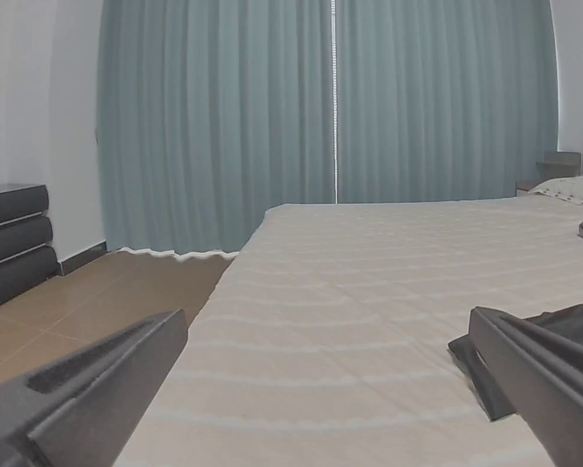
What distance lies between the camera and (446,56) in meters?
1.62

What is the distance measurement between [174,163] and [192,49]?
2.497ft

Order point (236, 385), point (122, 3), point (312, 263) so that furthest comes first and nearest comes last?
point (122, 3) > point (312, 263) > point (236, 385)

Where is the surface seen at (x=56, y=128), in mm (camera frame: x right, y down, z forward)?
(-1450, -559, 1568)

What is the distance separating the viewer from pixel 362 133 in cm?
181.8

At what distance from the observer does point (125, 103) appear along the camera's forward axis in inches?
73.80

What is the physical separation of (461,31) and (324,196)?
57.23 inches

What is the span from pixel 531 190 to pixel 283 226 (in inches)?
66.79

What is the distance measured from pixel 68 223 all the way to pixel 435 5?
279.0 centimetres

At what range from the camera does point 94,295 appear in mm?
1530

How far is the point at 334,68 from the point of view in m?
1.71

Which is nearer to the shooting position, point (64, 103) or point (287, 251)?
point (287, 251)

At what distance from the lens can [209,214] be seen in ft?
6.75

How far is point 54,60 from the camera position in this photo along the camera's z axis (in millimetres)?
1424

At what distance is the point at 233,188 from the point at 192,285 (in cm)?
65.8

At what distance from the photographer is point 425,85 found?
5.569 feet

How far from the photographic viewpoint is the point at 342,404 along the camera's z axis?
375mm

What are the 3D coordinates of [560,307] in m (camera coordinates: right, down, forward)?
(0.521, 0.175, 0.487)

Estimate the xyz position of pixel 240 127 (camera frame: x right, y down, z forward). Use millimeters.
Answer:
(-333, -659, 1868)

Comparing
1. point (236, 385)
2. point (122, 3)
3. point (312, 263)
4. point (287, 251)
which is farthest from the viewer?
point (122, 3)

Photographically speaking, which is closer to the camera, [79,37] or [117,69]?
[79,37]

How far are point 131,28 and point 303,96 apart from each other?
52.45 inches

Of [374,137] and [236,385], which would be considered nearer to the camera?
[236,385]
